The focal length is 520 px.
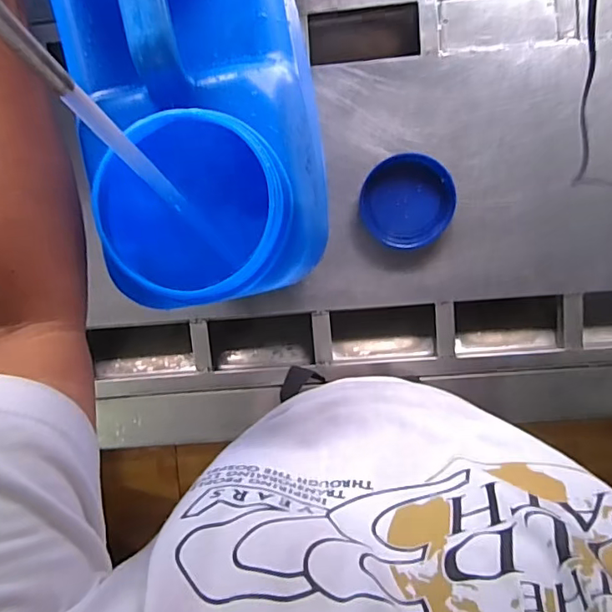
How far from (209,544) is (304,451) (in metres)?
0.13

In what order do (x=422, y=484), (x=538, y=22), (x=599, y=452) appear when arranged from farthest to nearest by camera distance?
(x=599, y=452), (x=538, y=22), (x=422, y=484)

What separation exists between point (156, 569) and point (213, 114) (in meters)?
0.25

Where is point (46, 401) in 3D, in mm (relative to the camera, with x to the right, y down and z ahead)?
(-133, 49, 265)

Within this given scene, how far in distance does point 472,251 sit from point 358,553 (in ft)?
1.79

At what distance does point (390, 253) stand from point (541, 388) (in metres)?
0.30

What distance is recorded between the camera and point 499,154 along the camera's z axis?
72.7 centimetres

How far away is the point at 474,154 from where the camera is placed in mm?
728

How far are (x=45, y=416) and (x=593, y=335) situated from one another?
0.79m

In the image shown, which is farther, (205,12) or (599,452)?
(599,452)

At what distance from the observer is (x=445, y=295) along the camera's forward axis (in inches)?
29.40

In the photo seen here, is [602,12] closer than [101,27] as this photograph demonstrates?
No

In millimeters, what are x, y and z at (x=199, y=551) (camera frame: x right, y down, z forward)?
(-53, 122, 258)

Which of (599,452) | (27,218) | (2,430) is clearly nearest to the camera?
(2,430)

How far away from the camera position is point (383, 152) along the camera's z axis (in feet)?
2.42

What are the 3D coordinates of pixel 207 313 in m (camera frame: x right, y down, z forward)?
(-0.144, 0.011, 0.764)

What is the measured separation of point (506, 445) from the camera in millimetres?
383

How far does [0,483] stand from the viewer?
226mm

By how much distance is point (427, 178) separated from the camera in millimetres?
720

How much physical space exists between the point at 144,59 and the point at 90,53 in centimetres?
9.5

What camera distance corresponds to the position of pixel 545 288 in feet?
2.45

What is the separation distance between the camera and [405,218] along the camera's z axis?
734 mm

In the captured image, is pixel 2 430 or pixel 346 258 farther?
pixel 346 258
